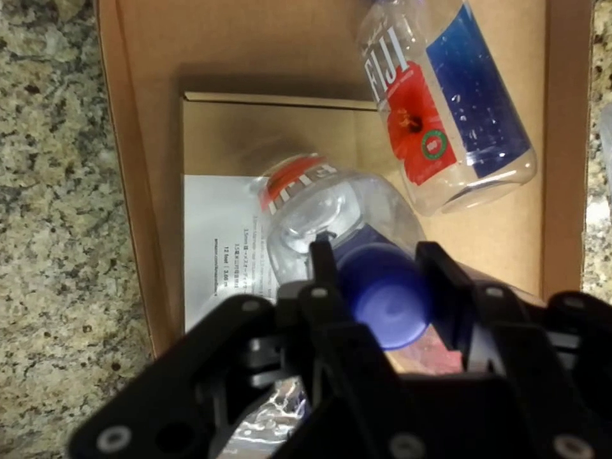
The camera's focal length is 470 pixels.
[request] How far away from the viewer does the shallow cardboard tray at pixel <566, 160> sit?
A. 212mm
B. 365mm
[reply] B. 365mm
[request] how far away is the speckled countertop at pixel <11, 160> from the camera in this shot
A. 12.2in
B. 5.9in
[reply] A. 12.2in
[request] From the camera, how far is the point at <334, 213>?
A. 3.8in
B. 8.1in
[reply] B. 8.1in
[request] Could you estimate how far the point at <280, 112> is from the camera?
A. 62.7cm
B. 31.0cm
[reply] B. 31.0cm
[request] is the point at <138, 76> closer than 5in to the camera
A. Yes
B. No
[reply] B. No
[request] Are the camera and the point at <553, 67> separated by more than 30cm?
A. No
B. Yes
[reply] B. Yes
